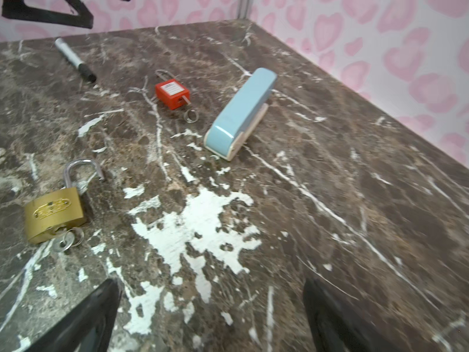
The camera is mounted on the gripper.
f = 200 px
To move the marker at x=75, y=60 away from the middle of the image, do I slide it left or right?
left
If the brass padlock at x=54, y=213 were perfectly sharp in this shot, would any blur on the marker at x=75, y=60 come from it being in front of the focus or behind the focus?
behind the focus
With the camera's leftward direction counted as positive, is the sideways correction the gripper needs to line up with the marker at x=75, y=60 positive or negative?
positive
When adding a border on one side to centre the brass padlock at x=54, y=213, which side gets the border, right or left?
left
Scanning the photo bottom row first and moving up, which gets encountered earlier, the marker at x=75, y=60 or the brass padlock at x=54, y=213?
the brass padlock
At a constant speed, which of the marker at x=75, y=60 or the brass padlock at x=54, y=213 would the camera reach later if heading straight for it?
the marker
